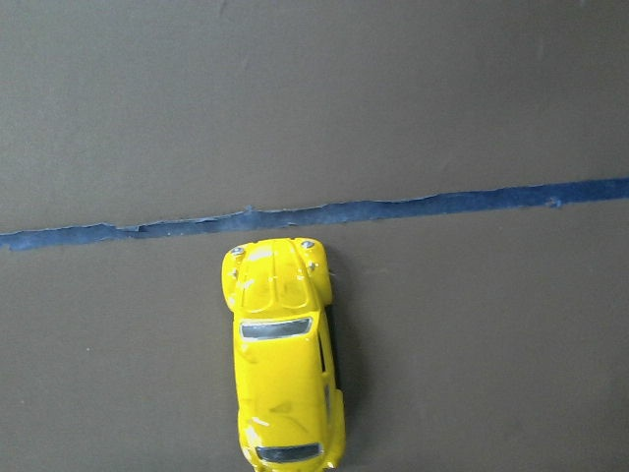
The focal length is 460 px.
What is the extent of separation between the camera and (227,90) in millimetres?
226

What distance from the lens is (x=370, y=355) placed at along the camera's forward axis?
0.217m

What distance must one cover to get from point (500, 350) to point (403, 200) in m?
0.084

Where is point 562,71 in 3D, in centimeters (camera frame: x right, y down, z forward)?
(11.8, -8.0, 21.8)

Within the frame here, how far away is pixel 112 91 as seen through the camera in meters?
0.228

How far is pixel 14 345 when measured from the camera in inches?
8.89

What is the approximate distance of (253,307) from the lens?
192 mm

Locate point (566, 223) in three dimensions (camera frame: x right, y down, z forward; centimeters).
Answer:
(11.8, -0.7, 21.5)

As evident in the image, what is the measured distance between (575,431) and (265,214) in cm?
17.7

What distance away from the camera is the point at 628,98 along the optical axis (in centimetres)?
21.6

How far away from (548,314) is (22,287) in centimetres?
25.6

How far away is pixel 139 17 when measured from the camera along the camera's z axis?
229mm

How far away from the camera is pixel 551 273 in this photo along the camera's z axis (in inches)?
8.44

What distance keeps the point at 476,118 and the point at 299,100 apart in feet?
0.281

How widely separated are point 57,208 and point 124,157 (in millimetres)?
42

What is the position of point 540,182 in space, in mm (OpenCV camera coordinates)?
(106, -27, 216)

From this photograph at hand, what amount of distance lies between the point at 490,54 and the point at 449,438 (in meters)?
0.183

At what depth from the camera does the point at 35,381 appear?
22.5 cm
